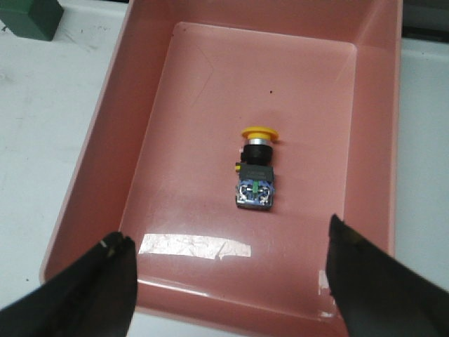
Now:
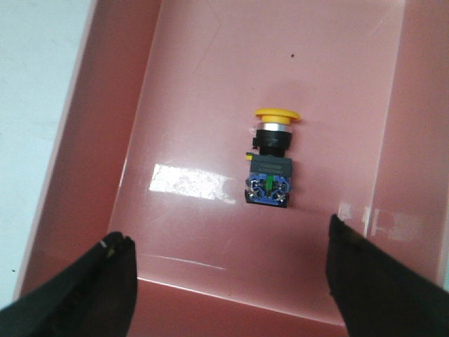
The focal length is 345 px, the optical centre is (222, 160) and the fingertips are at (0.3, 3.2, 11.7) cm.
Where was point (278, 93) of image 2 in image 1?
[261, 121]
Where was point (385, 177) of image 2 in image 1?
[352, 186]
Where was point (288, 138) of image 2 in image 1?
[270, 151]
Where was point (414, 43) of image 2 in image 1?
[366, 83]
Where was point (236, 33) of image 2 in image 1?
[225, 76]
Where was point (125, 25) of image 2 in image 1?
[139, 68]
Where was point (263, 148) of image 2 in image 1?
[249, 160]
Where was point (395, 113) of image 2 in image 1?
[355, 134]
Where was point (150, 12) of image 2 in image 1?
[157, 62]
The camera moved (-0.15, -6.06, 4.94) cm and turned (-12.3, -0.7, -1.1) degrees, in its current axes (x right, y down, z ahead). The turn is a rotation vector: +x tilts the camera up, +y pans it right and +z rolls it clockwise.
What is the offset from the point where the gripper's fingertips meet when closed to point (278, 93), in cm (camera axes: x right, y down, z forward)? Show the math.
Same point in image 1: (261, 121)
Lens distortion: small
With the camera's turn undone = (261, 121) rotated by (12.3, 0.7, 1.1) degrees = (269, 44)
Disparity in y = 44 - 93 = -49 px
Pixels from centre = 44 - 160 = -116 px
Depth = (focal length * move down - pixels from centre * move ahead) / disparity = (345 * (-6.06) - (-116) * 4.94) / (-49) = (-2090.7 - (-573.04)) / (-49) = -1517.66 / (-49) = 31.0 cm
Right of the camera = (x - centre x) * depth / focal length = (278 - 222) * 31.0 / 345 = 5.0 cm
Down from the camera = (y - centre y) * depth / focal length = (93 - 160) * 31.0 / 345 = -6.0 cm
Offset = (right, down, depth) - fingertips = (5.0, -6.0, 31.0) - (0.3, 3.2, 11.7) = (4.7, -9.2, 19.3) cm
Would the fingertips close on that exact spot? no
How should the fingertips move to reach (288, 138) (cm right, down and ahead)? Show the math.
Same point in image 1: (270, 151)
Lens distortion: small
With the camera's turn undone = (270, 151) rotated by (12.3, 0.7, 1.1) degrees = (277, 76)
Disparity in y = 76 - 138 = -62 px
Pixels from centre = 76 - 160 = -84 px
Depth = (focal length * move down - pixels from centre * move ahead) / disparity = (345 * (-6.06) - (-84) * 4.94) / (-62) = (-2090.7 - (-414.96)) / (-62) = -1675.74 / (-62) = 27.0 cm
Right of the camera = (x - centre x) * depth / focal length = (288 - 222) * 27.0 / 345 = 5.2 cm
Down from the camera = (y - centre y) * depth / focal length = (138 - 160) * 27.0 / 345 = -1.7 cm
Offset = (right, down, depth) - fingertips = (5.2, -1.7, 27.0) - (0.3, 3.2, 11.7) = (4.9, -4.9, 15.3) cm
Would the fingertips close on that exact spot? no
